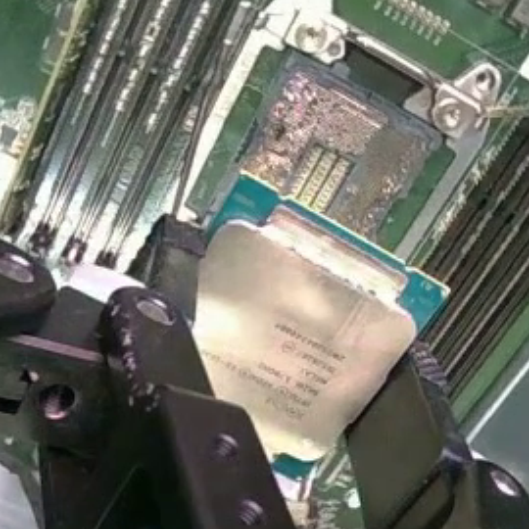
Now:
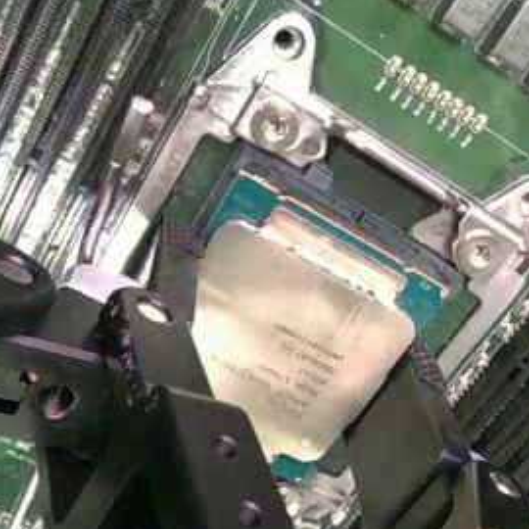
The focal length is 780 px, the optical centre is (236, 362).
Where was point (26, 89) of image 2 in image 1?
[148, 23]
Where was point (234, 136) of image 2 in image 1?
[284, 45]
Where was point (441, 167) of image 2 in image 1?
[421, 59]
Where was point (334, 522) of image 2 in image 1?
hidden
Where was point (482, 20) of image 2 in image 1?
out of view
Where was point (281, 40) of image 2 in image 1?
out of view
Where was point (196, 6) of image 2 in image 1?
out of view
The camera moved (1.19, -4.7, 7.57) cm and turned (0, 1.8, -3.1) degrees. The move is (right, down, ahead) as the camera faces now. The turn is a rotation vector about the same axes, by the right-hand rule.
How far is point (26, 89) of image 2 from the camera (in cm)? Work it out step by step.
Match in image 1: (148, 23)
Lens distortion: small
Corrected for the turn = (148, 23) rotated by (0, -1.8, 3.1) degrees = (142, 17)
Shift in x = 142 − 26 = 116 px
Pixels from centre = 142 − 236 = -94 px
Depth = (focal length × move right − pixels from centre × move ahead) / shift = (780 × 1.19 − (-94) × 7.57) / 116 = (928.2 − (-711.58)) / 116 = 1639.78 / 116 = 14.1 cm
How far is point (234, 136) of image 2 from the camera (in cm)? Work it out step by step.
Match in image 1: (284, 45)
Lens distortion: small
Corrected for the turn = (284, 45) rotated by (0, -1.8, 3.1) degrees = (276, 48)
Shift in y = 48 − 136 = -88 px
Pixels from centre = 48 − 362 = -314 px
Depth = (focal length × move down − pixels from centre × move ahead) / shift = (780 × (-4.7) − (-314) × 7.57) / (-88) = (-3666 − (-2376.98)) / (-88) = -1289.02 / (-88) = 14.6 cm
